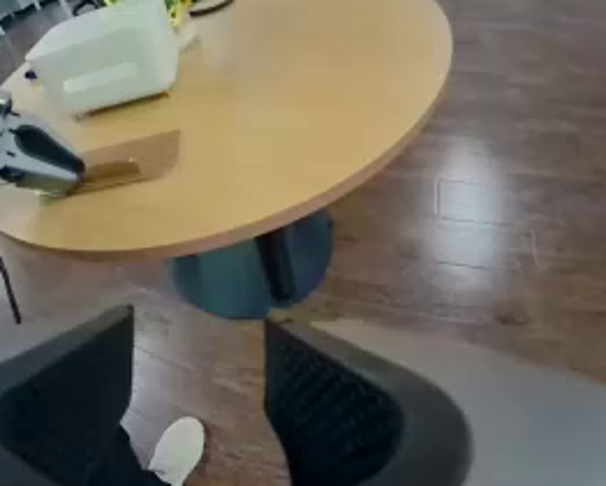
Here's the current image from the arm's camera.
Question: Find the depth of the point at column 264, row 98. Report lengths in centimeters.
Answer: Roughly 40.3 cm

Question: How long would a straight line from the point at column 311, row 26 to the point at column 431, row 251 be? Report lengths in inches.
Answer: Roughly 30.7 in

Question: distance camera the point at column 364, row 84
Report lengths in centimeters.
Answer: Roughly 39.6 cm

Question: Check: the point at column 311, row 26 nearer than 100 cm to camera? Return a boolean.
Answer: True

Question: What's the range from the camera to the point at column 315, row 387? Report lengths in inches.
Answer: Roughly 3.9 in

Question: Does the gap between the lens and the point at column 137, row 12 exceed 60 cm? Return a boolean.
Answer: False

